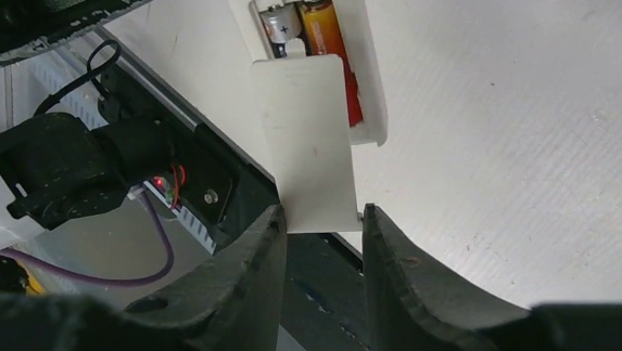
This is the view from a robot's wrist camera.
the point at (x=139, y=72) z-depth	466mm
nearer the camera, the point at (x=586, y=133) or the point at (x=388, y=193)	the point at (x=586, y=133)
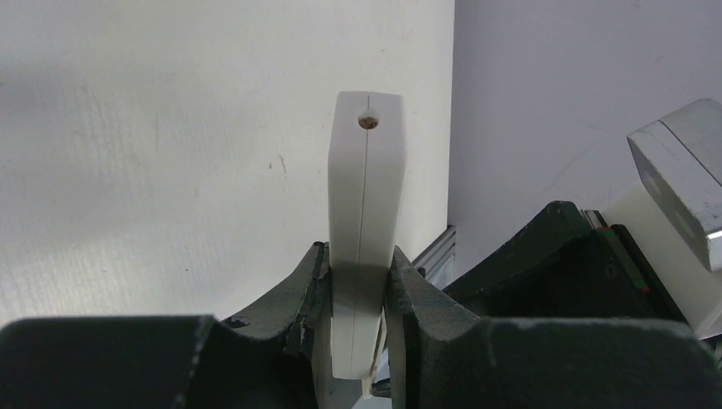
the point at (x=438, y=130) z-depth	708mm
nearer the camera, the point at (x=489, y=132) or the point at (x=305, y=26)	the point at (x=305, y=26)
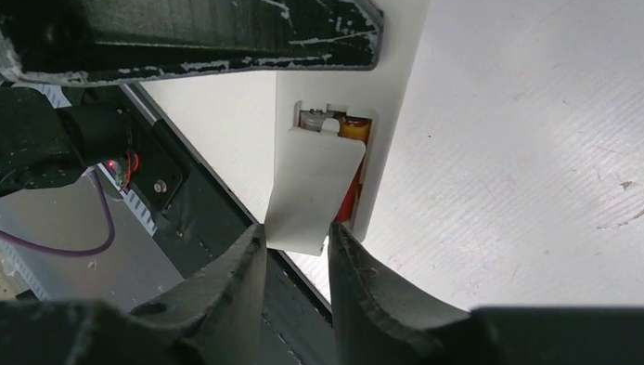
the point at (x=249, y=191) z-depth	375mm
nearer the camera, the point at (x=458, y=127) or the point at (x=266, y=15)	the point at (x=266, y=15)
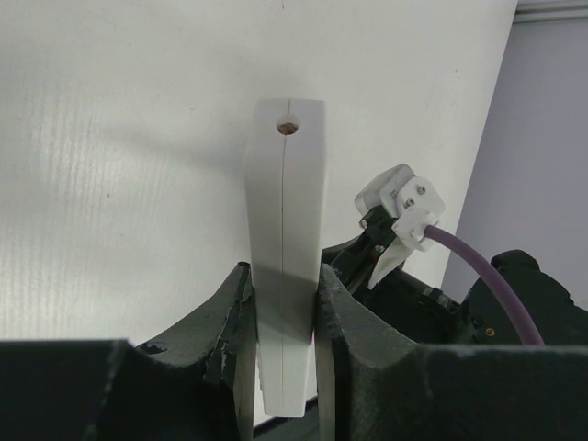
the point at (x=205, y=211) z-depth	313mm
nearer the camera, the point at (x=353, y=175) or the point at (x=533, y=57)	the point at (x=353, y=175)
